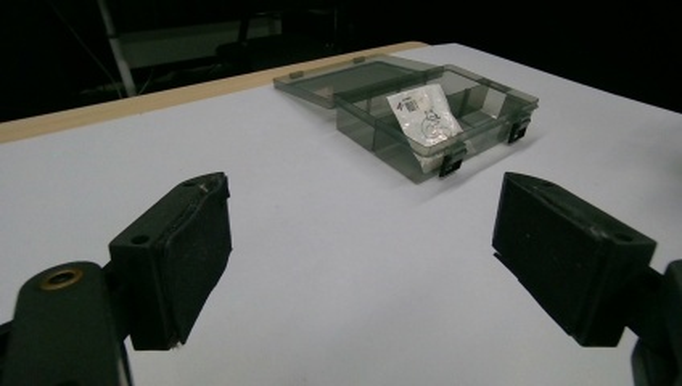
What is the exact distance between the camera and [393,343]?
0.202 metres

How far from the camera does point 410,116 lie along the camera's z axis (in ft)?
1.144

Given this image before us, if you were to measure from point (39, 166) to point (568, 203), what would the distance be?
39.1cm

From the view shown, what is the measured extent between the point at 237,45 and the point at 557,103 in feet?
3.210

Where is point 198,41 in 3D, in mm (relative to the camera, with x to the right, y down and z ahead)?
(-639, -683, 1557)

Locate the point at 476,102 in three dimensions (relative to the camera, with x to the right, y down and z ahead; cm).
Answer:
(17.0, -11.4, 43.6)

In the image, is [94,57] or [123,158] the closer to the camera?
[123,158]

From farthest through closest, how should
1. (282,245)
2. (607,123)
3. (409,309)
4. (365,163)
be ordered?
(607,123) > (365,163) > (282,245) > (409,309)

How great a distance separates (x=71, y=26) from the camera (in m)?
1.443

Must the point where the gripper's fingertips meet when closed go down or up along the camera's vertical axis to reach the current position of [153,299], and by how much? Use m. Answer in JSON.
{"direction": "down", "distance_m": 0.019}

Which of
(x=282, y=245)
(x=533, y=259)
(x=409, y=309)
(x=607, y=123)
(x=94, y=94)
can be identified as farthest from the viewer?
(x=94, y=94)

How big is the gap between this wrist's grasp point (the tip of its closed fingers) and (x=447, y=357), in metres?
0.135

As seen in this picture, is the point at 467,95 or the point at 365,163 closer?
the point at 365,163

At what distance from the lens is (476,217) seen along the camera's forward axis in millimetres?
293

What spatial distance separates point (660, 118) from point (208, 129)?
59.8 cm

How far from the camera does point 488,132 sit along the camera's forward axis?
13.85 inches

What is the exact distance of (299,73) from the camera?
0.489 metres

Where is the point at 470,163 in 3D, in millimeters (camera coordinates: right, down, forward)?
(133, -31, 359)

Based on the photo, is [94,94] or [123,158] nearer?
[123,158]

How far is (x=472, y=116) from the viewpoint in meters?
0.437

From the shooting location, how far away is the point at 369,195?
0.308 metres

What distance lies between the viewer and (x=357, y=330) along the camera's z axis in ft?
0.678

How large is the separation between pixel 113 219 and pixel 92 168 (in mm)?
80

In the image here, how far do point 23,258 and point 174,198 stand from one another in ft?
0.750

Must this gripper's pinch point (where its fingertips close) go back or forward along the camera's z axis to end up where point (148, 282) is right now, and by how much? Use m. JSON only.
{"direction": "back", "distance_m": 0.046}

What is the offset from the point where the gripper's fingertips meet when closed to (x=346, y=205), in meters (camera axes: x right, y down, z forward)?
(-0.005, 0.008, 0.184)

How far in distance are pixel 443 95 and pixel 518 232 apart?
313 millimetres
